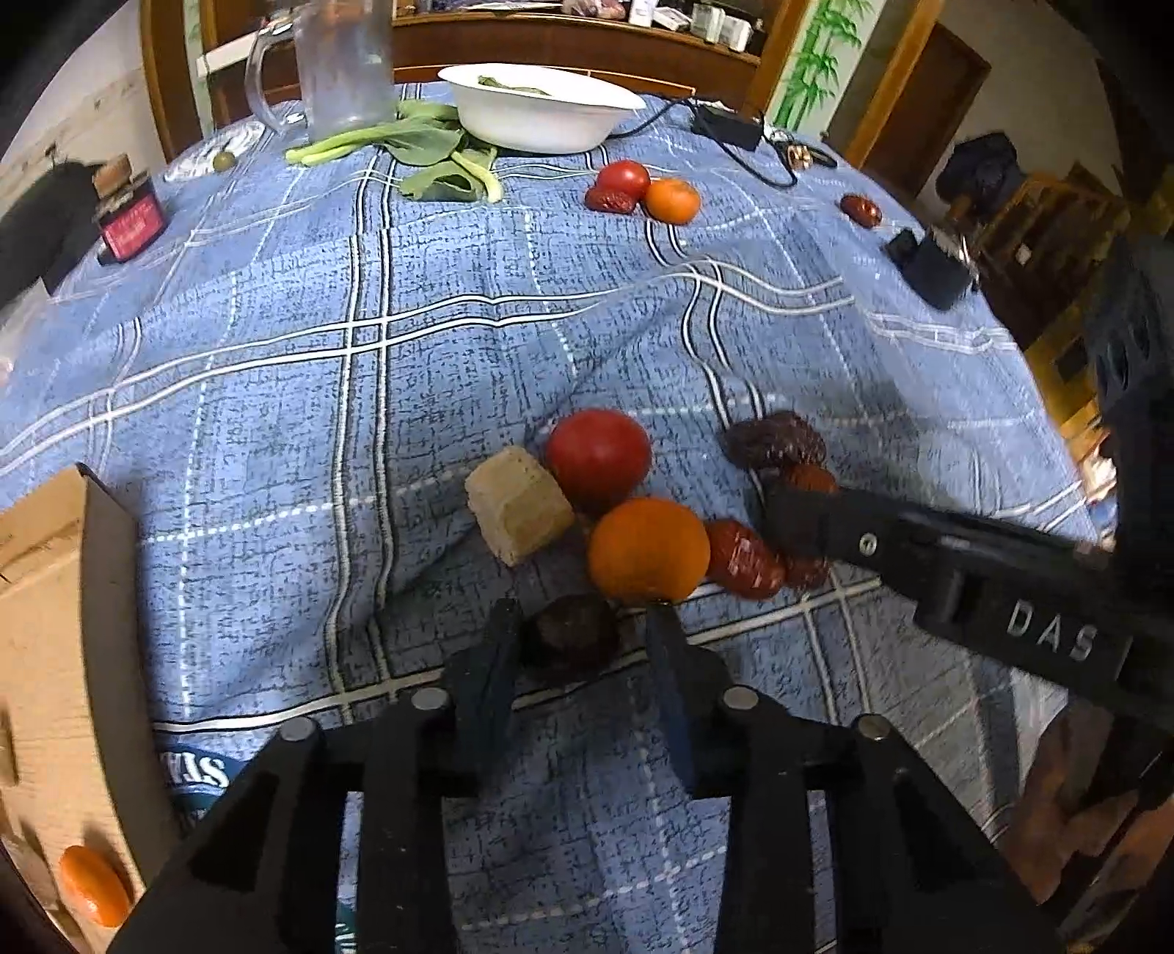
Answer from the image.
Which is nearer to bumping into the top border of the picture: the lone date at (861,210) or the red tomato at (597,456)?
the lone date
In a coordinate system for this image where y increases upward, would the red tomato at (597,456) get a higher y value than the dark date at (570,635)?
yes
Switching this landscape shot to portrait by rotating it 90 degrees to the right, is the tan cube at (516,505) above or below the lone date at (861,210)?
above
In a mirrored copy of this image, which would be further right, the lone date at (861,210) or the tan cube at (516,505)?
the tan cube
